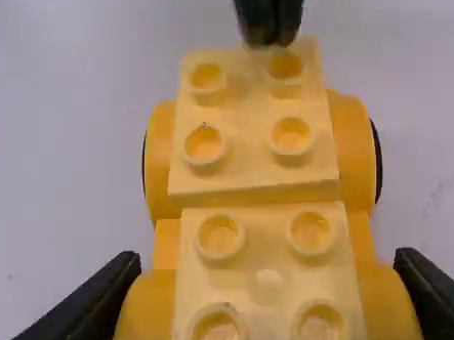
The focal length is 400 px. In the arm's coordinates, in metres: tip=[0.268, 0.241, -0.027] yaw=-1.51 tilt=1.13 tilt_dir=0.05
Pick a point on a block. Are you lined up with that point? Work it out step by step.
Block: at (266, 291)
Spot straight below the gripper: (272, 273)
Offset right in the image: about -0.002 m
Offset up in the image: about -0.011 m
Image right, in the arm's axes = (cos(yaw), sin(yaw)) = (cos(-1.51), sin(-1.51)) = (0.061, -0.998)
Image up, in the arm's axes = (-sin(yaw), cos(yaw)) = (0.998, 0.061)
Move = offset right * image right + offset up * image up = -0.002 * (0.061, -0.998) + (-0.011) * (0.998, 0.061) = (-0.011, 0.001) m
Goal = tip + move = (0.268, 0.241) + (-0.011, 0.001) = (0.257, 0.242) m
Distance to move = sqrt((-0.011)^2 + 0.001^2) = 0.011 m
Lined up (within 0.02 m)? 0.011 < 0.02, so yes
